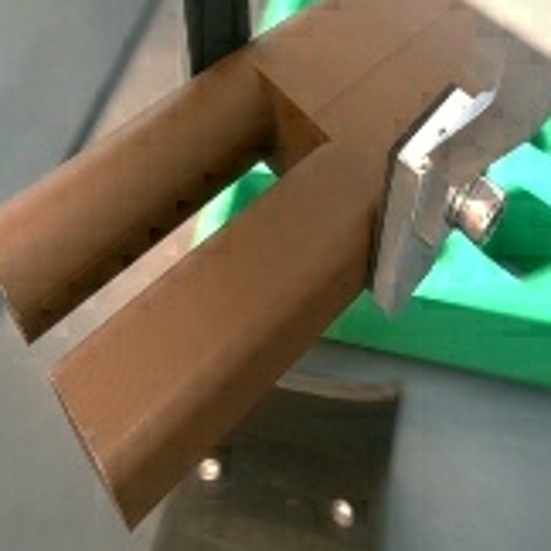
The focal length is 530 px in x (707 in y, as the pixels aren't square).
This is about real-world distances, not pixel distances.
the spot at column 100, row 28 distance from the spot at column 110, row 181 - 41 cm
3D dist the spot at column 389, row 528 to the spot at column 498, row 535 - 6 cm
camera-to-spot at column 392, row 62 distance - 15 cm
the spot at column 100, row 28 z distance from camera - 48 cm
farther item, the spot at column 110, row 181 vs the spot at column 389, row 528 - The spot at column 389, row 528
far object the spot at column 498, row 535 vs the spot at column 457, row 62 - The spot at column 498, row 535
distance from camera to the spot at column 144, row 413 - 10 cm
